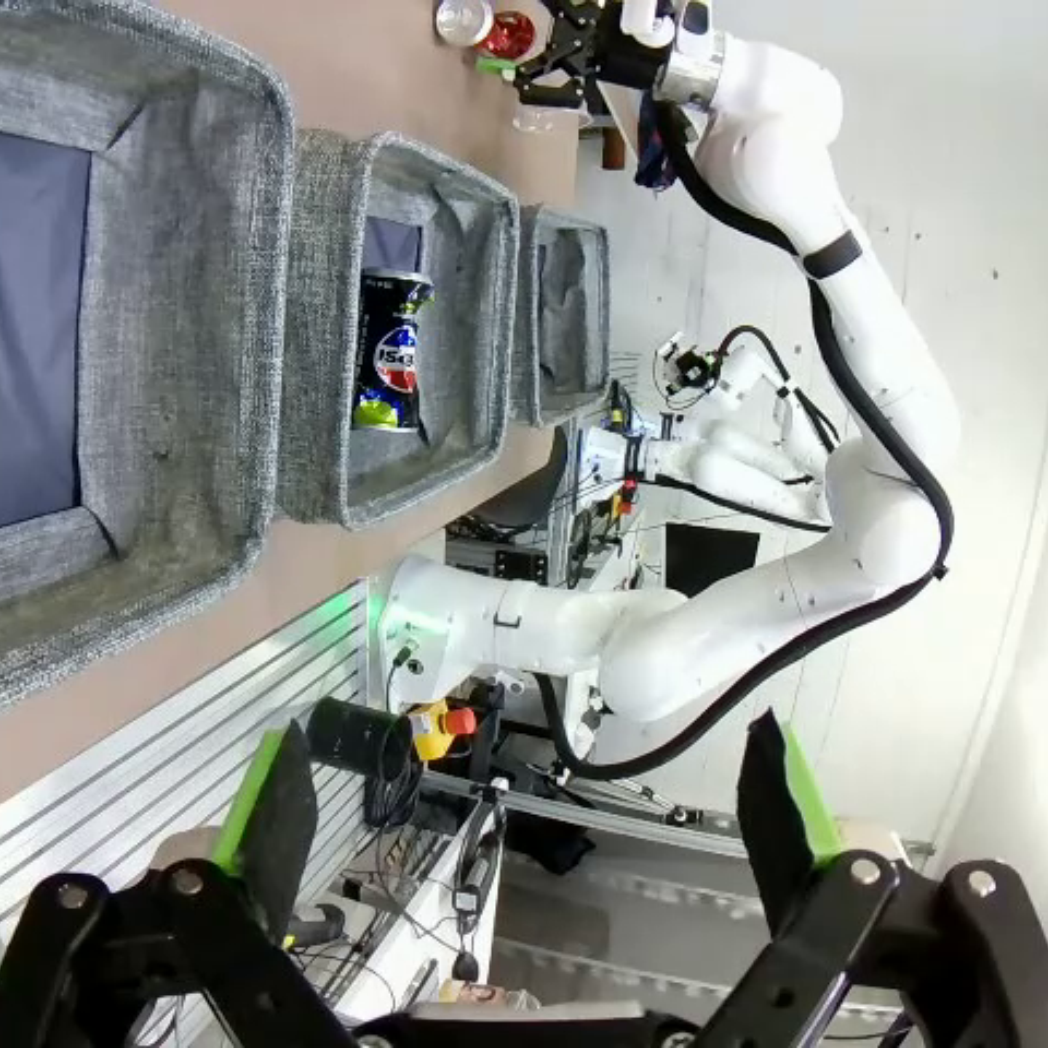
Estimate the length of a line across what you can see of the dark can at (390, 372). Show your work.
Physical span ≈ 10.9 cm
Edges: (386, 431), (397, 272)
Apparent span = sqrt((397 - 386)^2 + (431 - 272)^2) = 159 px
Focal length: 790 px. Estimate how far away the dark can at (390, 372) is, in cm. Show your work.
Depth = focal length * physical span / apparent span = 790 * 10.9 / 159 = 54.2 cm
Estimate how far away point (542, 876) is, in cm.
373.3
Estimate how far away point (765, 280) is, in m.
3.225
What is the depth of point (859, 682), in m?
3.487
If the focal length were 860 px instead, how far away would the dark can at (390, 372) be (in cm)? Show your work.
Depth = focal length * physical span / apparent span = 860 * 10.9 / 159 = 59.0 cm
